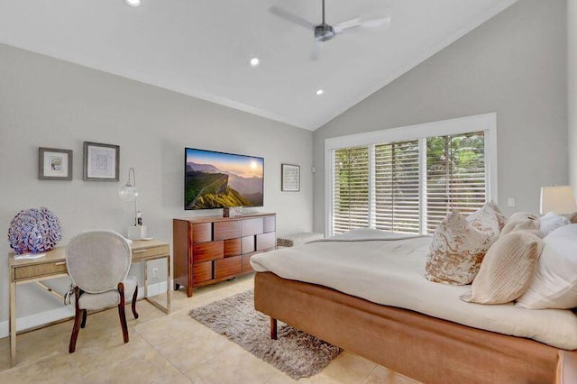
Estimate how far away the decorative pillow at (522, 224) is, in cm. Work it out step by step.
Edges: (501, 229), (539, 226)
Actual span ≈ 28.8 cm
Span in the image = √((539 − 501)² + (229 − 226)²) = 38 px
Focal length ≈ 290 px
Depth = focal length × actual span / span in the image = 290 × 28.8 / 38 = 219.8 cm
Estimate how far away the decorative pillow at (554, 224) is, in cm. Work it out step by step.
Edges: (539, 230), (566, 216)
Actual span ≈ 20.9 cm
Span in the image = √((566 − 539)² + (230 − 216)²) = 30 px
Depth = focal length × actual span / span in the image = 290 × 20.9 / 30 = 202.0 cm
